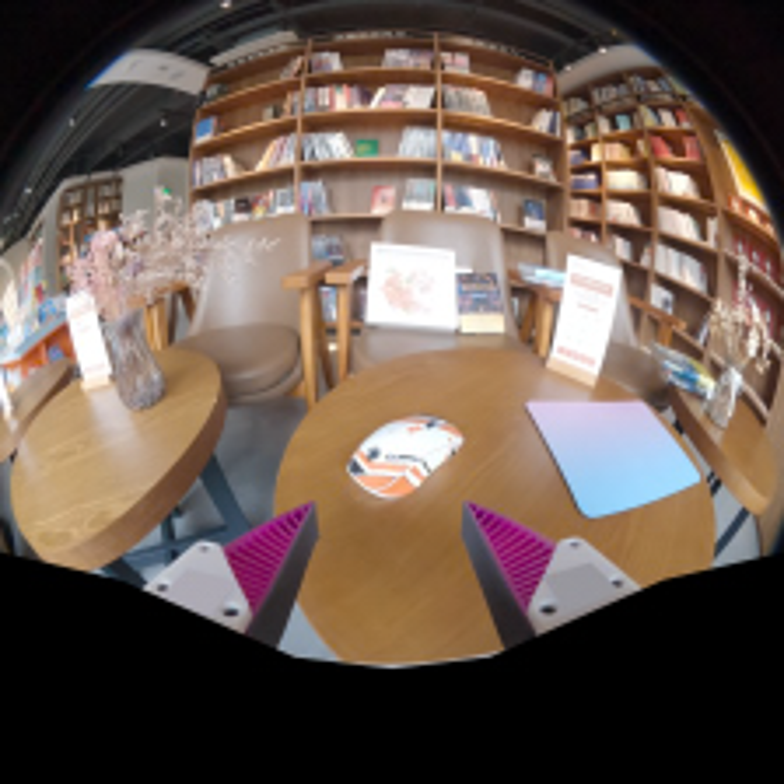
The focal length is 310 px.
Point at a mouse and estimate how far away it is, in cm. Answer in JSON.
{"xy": [407, 456], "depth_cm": 27.3}
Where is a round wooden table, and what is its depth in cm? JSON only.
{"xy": [334, 526], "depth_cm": 23.9}
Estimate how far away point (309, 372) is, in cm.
84.0
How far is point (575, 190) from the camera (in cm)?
239.7
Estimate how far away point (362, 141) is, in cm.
147.3
